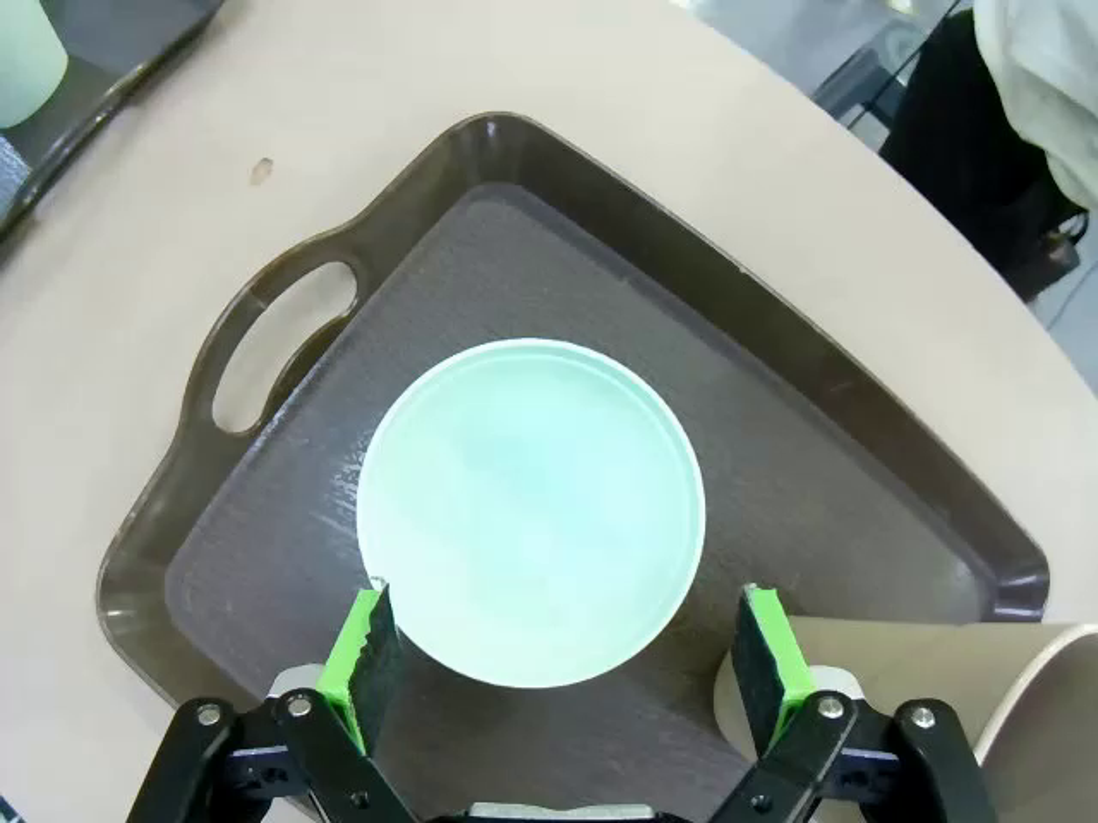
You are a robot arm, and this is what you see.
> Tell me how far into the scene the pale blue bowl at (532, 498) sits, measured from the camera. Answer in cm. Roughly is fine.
22 centimetres
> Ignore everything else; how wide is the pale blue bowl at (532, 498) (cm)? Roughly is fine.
11 centimetres
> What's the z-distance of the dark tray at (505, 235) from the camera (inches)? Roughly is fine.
10 inches
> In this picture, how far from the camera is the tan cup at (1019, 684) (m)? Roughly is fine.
0.10 metres
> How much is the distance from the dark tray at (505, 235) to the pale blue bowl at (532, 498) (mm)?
118 millimetres
